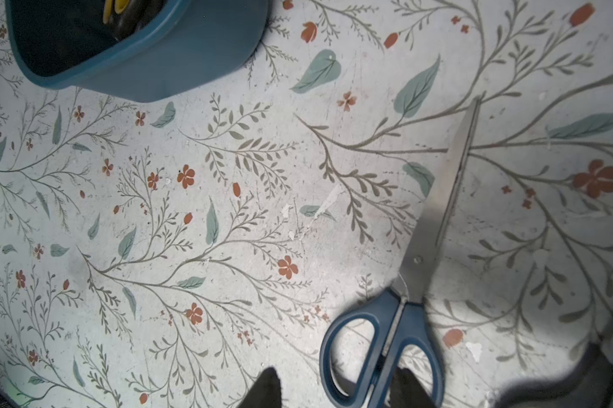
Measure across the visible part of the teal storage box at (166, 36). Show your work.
Actual size ≈ 15.7 cm
Endpoints: (9, 36), (260, 36)
Apparent size = 260 − 9 = 251 px
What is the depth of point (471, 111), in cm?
14.3
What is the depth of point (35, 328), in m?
0.291
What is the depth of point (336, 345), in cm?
17.2
